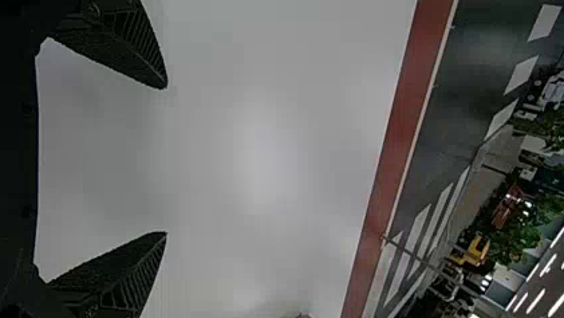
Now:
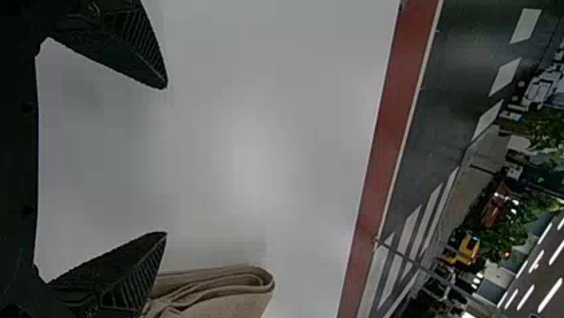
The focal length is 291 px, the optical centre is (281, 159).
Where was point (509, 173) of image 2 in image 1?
[522, 174]
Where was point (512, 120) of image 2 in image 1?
[527, 120]
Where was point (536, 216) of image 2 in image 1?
[549, 219]
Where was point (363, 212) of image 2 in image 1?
[372, 209]
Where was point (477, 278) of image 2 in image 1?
[486, 280]
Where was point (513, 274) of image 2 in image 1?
[523, 277]
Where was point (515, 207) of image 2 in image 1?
[527, 209]
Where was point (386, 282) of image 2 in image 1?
[393, 279]
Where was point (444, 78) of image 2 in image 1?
[457, 76]
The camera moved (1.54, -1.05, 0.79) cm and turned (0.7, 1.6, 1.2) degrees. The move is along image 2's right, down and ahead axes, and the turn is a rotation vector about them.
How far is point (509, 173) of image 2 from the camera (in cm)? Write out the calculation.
Same point in image 1: (522, 174)
Lens distortion: small
Corrected for the turn = (522, 174) rotated by (-0.7, -1.6, -1.2) degrees = (509, 172)
Parallax in y = 172 - 173 = -1 px, too small to triangulate
Depth by eye ≈ 860.5 cm
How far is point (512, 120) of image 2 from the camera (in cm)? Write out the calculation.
Same point in image 1: (527, 120)
Lens distortion: small
Corrected for the turn = (527, 120) rotated by (-0.7, -1.6, -1.2) degrees = (512, 120)
Parallax in x = 512 - 512 = 0 px, too small to triangulate
Depth by eye ≈ 731.0 cm
